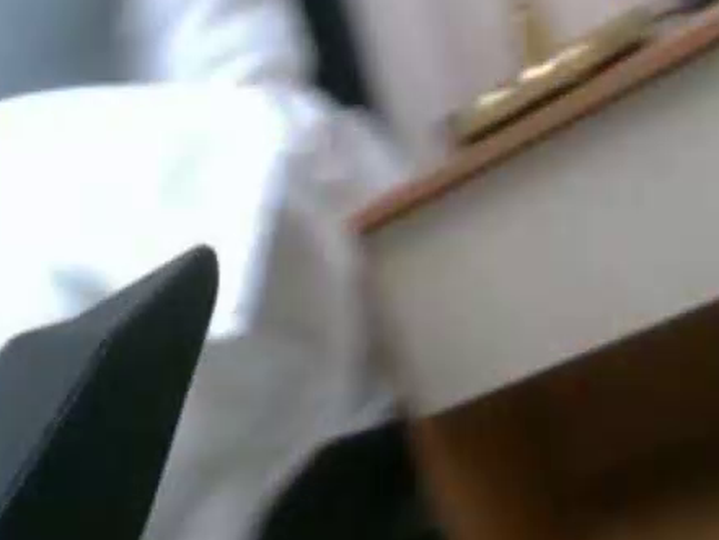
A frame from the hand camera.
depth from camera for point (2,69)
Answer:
approximately 80.3cm
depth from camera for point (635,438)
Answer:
approximately 98.5cm
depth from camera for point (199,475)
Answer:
approximately 56.5cm
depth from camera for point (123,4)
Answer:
approximately 89.9cm
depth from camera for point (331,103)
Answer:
approximately 103.0cm
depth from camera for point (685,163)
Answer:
approximately 60.1cm
